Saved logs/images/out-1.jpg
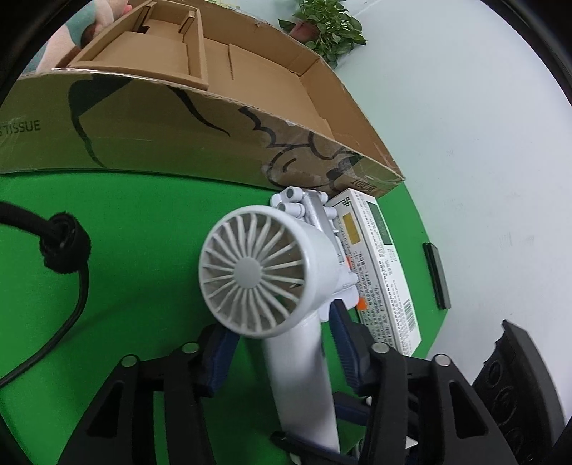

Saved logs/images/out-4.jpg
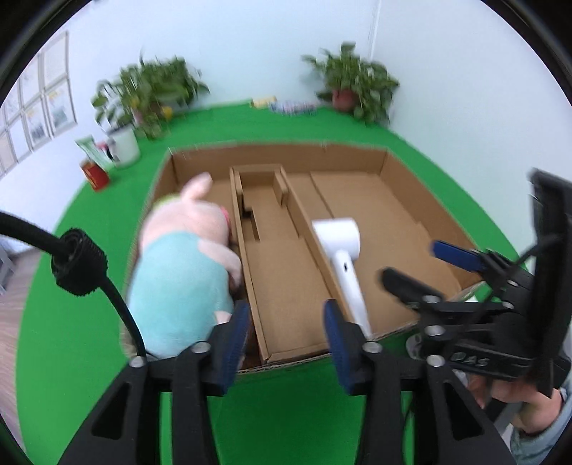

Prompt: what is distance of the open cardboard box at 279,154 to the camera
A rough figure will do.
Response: 388mm

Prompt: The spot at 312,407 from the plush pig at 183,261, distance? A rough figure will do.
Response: 183mm

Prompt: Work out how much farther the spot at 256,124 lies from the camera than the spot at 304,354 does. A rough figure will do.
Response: 522mm

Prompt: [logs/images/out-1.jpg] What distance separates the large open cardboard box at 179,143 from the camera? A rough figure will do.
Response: 105mm

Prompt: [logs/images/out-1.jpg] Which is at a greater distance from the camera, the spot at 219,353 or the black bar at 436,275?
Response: the black bar at 436,275

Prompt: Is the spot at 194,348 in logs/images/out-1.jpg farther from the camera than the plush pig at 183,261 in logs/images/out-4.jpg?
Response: no

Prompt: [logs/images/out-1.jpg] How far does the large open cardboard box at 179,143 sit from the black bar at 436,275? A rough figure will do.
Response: 527mm

